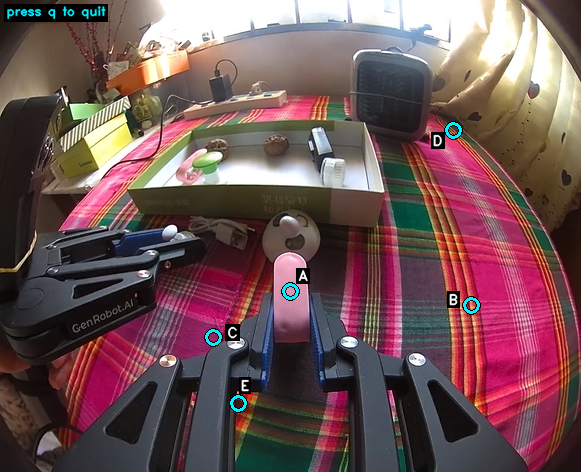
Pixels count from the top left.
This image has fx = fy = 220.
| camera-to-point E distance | 96 mm. |
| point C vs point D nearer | Point C. |
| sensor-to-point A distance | 110 mm. |
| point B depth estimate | 114 mm. |
